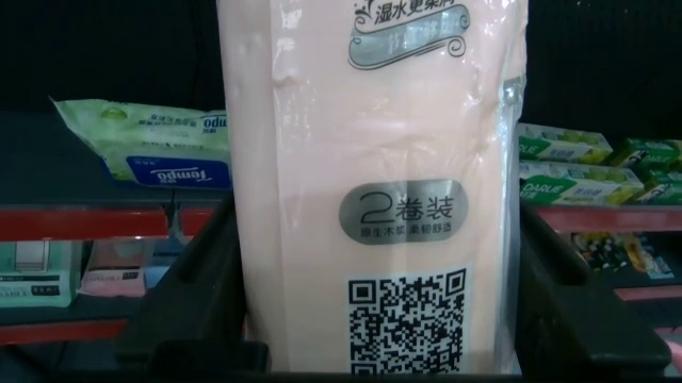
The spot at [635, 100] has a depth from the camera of 778 mm.
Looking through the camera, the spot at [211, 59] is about 580 mm away.
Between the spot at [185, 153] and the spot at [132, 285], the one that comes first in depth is the spot at [185, 153].
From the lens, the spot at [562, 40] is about 636 mm away.
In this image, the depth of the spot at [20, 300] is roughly 661 mm.
